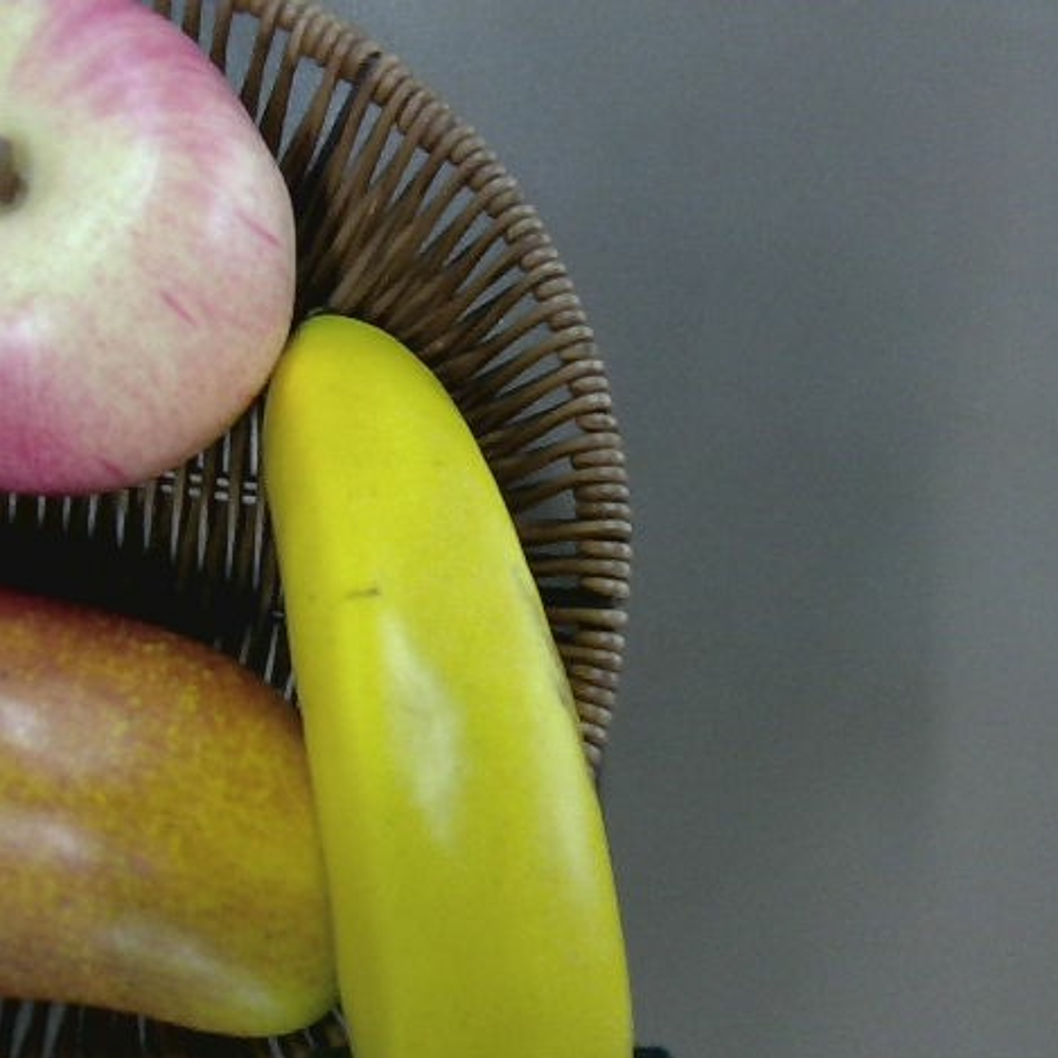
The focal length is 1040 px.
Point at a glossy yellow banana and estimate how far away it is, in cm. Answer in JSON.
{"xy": [463, 829], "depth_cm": 13.0}
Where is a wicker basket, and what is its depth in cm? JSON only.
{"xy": [422, 242], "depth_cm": 20.4}
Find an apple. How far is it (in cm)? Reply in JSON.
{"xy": [37, 215], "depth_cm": 14.7}
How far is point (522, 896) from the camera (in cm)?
12.8
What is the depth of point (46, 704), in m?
0.158
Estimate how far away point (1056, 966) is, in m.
0.226
